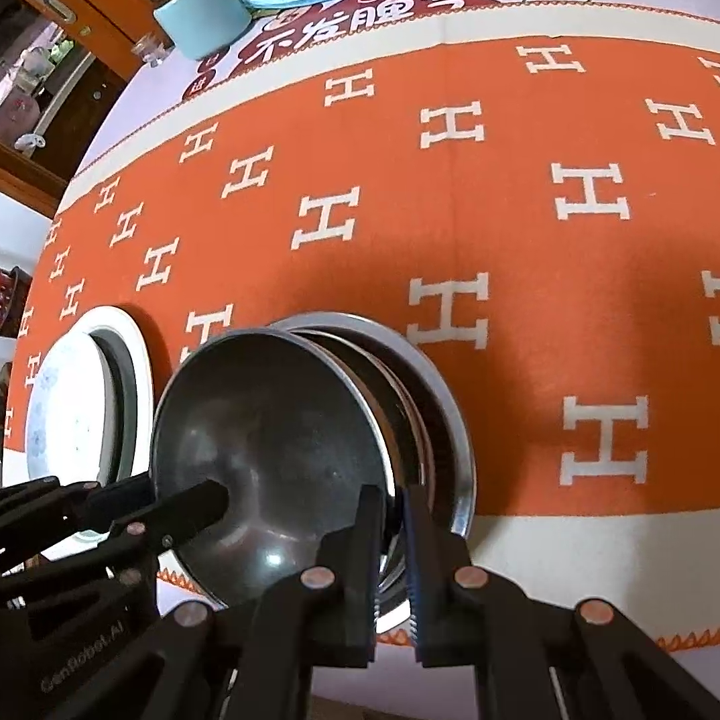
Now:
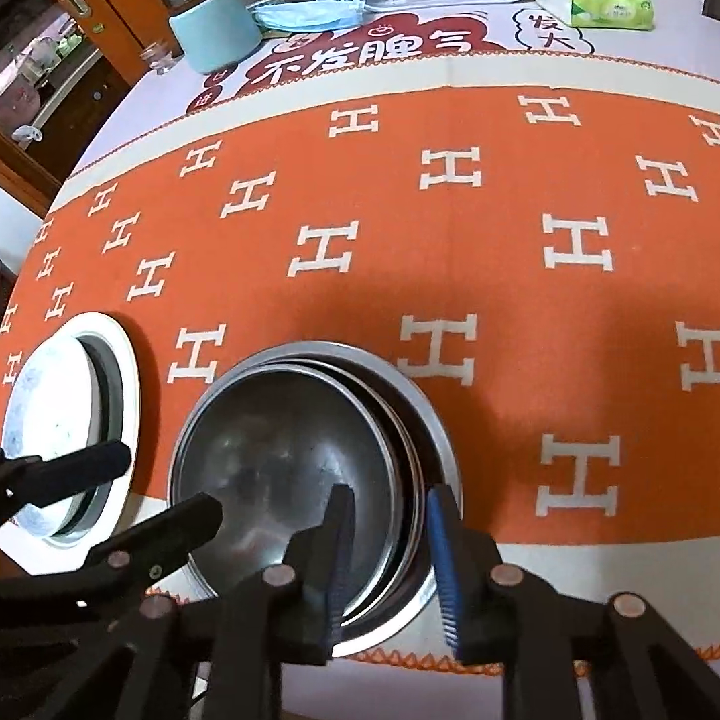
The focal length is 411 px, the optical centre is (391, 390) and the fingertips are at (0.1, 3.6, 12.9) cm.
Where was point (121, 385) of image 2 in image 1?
[134, 375]
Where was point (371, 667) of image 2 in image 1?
[396, 649]
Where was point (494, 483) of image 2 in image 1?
[512, 452]
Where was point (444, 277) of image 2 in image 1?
[451, 237]
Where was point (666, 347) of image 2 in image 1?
[692, 299]
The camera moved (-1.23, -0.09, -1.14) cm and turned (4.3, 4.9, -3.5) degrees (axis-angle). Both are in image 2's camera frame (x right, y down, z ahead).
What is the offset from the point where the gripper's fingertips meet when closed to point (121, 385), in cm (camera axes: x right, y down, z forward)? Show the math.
Match in image 1: (134, 375)
Lens distortion: too large to triangulate
Depth: about 25.9 cm
Right of the camera: about -20.2 cm
Down from the camera: about -0.4 cm
From the fingertips = (right, down, depth) - fingertips = (-20.2, -0.4, 25.9) - (0.1, 3.6, 12.9) = (-20.3, -4.0, 13.0) cm
Would closing now pinch that exact spot? no
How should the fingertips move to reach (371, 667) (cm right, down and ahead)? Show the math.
Match in image 1: (396, 649)
Lens distortion: large, but it mostly cancels out here
Corrected for the turn = (396, 649) rotated by (-4.3, -4.9, 3.5) degrees = (342, 694)
Shift in x = 342 - 371 = -29 px
Pixels from centre = 342 - 391 = -49 px
Depth = (focal length * move right - pixels from centre * move ahead) / shift = (411 * (-1.23) - (-49) * (-1.14)) / (-29) = (-505.53 - 55.86) / (-29) = -561.39 / (-29) = 19.4 cm
Right of the camera: about -1.1 cm
Down from the camera: about 15.7 cm
From the fingertips = (right, down, depth) - fingertips = (-1.1, 15.7, 19.4) - (0.1, 3.6, 12.9) = (-1.2, 12.1, 6.5) cm
Would closing now pinch that exact spot? no
